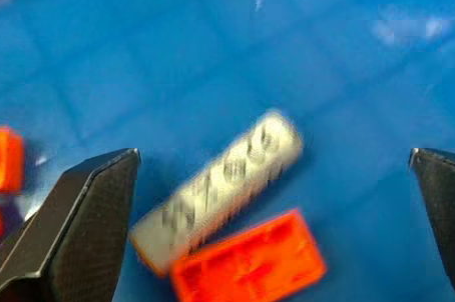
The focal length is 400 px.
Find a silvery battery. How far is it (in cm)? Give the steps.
Pixel: (200, 206)
Edges: (141, 257), (292, 126)
Span in the image = √((292 − 141)² + (257 − 126)²) = 200 px
Physical span ≈ 5.4 cm
Depth = focal length × physical span ÷ span in the image = 400 × 5.4 ÷ 200 = 10.8 cm
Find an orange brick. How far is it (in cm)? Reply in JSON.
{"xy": [236, 276], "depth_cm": 9.7}
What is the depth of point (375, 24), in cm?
13.3
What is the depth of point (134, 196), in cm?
11.1
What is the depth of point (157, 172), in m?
0.113
